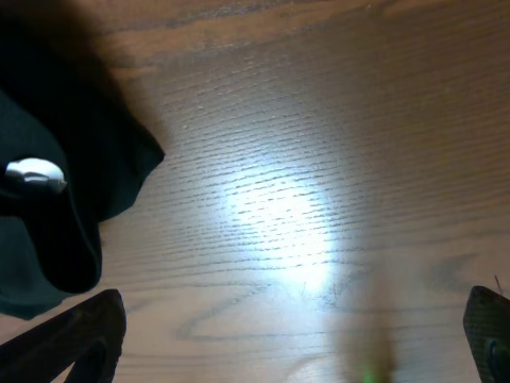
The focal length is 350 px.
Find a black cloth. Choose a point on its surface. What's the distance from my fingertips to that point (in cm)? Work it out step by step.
Where the fingertips would meet: pixel (291, 316), depth ≈ 9.5 cm
Black cloth: pixel (32, 113), depth ≈ 20.1 cm
Ahead = object depth - fingertip depth = 20.1 - 9.5 = 10.6 cm
Right of the fingertips ≈ -15.3 cm
Down from the fingertips ≈ -8.0 cm
Straight-line distance = sqrt(ahead^2 + right^2 + down^2) = sqrt(10.6^2 + (-15.3)^2 + (-8.0)^2) = 20.3 cm
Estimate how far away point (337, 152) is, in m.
0.232
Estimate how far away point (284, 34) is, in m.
0.200
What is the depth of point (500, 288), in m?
0.280
